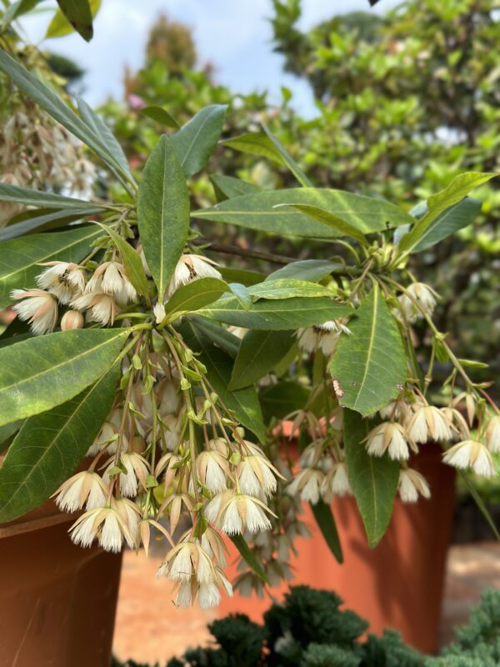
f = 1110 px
How long is the drooping flower at column 82, row 492 from one end to the other? [centimetres]
Roughly 2.9 centimetres.
The elongated leaf at column 299, row 221, length end to end? [centimetres]
It's 14.8 centimetres long.
Estimate the elongated leaf at column 299, row 221's real width, not how big it looks in the image. [centimetres]
Best guess: 3.3 centimetres.
Which one's nearer, the drooping flower at column 82, row 492 or the elongated leaf at column 299, row 221?
The drooping flower is closer.
I'm curious how long the white fringed flower at column 102, row 529 is. [centimetres]
Around 3.0 centimetres long.
